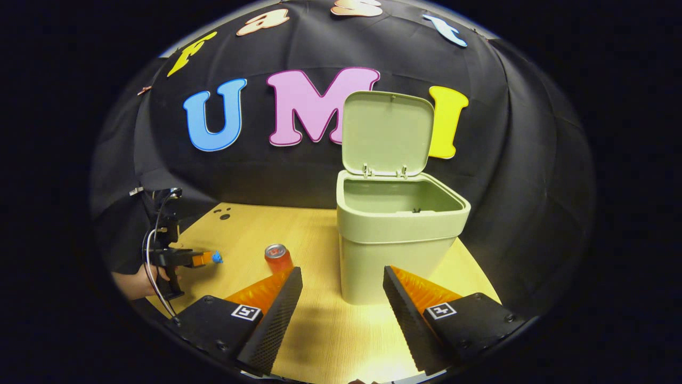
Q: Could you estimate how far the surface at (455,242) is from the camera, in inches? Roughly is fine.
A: Roughly 19 inches from the viewpoint.
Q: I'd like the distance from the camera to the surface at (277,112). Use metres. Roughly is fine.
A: 0.46 metres or so.
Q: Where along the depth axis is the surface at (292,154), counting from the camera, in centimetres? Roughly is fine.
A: The surface at (292,154) sits about 56 centimetres away.
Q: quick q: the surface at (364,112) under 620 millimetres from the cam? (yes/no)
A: Yes
